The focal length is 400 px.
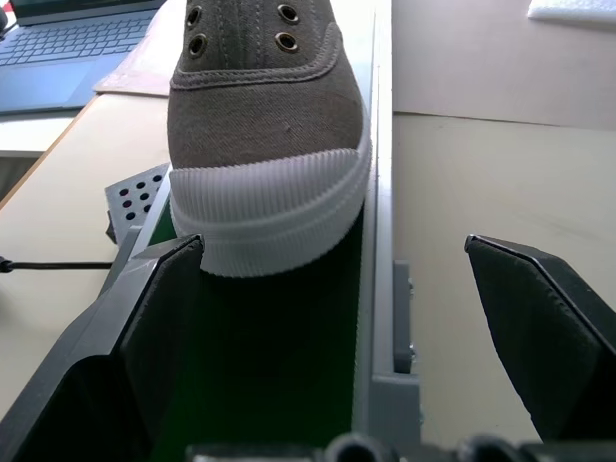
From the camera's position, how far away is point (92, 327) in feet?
0.20

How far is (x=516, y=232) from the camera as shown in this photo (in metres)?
0.21

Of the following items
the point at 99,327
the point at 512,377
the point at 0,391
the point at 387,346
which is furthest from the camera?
the point at 0,391

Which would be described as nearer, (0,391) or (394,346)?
(394,346)

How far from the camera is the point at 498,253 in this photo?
0.294ft

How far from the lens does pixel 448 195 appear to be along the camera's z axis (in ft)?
0.74

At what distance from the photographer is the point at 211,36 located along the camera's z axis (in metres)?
0.12

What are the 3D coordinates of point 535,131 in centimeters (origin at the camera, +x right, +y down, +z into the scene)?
(14.6, -6.4, 25.0)

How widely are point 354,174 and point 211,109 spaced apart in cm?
4.6

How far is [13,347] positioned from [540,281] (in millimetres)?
197

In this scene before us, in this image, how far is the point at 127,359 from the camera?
6.0cm

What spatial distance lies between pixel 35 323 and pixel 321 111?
15.8 cm

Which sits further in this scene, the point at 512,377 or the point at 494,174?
the point at 494,174

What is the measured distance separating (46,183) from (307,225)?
0.19 m

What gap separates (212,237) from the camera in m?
0.11

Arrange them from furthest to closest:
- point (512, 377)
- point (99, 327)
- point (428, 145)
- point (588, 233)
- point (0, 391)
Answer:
1. point (428, 145)
2. point (588, 233)
3. point (0, 391)
4. point (512, 377)
5. point (99, 327)

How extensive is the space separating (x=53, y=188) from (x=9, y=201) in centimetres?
2.6

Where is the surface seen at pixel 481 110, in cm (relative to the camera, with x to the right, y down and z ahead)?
(11.9, -8.3, 26.8)

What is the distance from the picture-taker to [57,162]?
235 mm

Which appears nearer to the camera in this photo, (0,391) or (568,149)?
(0,391)

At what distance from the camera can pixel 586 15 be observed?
314 millimetres

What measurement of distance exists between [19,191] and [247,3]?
189 millimetres

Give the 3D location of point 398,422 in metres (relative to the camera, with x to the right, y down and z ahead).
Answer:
(0.021, 0.045, 0.092)
